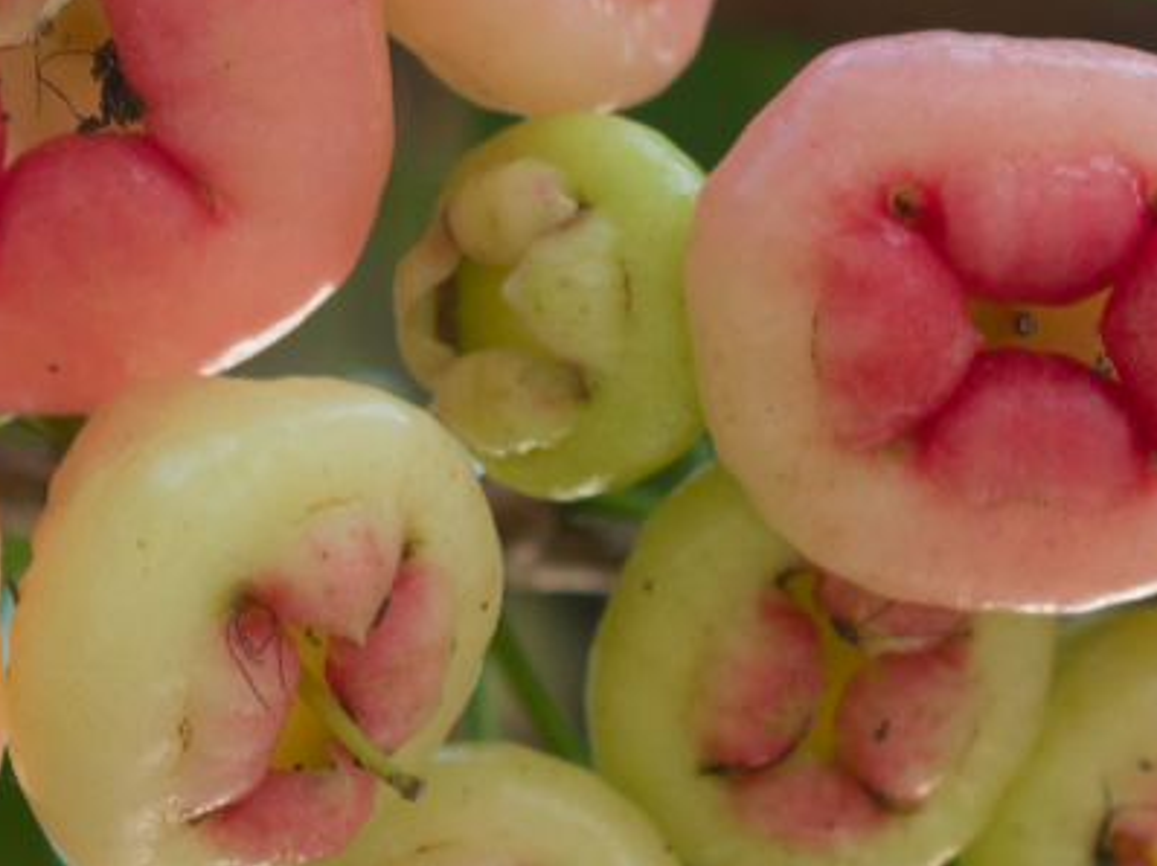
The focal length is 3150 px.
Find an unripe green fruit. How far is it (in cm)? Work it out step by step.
Pixel: (559, 306)
Opposite edges: (556, 498), (559, 117)
Apparent span = √((559 - 556)² + (498 - 117)²) = 381 px
Actual span ≈ 2.8 cm
Distance from the camera = focal length · actual span / apparent span = 3150 · 2.8 / 381 = 23.1 cm
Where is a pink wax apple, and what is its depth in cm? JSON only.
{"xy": [56, 42], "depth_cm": 22.4}
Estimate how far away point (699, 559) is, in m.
0.24
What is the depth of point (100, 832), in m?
0.20
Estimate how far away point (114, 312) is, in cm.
21.2
